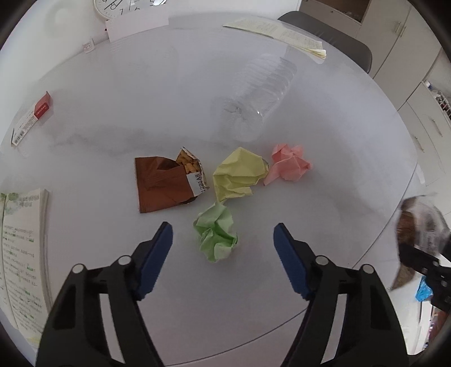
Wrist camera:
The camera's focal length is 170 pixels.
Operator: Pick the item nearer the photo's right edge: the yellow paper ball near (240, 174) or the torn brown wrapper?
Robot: the yellow paper ball
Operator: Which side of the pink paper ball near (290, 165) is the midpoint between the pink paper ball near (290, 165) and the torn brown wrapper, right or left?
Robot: left
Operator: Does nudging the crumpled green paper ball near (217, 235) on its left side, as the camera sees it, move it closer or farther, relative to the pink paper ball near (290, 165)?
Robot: closer
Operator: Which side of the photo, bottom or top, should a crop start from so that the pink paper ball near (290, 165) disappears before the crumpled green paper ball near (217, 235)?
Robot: top
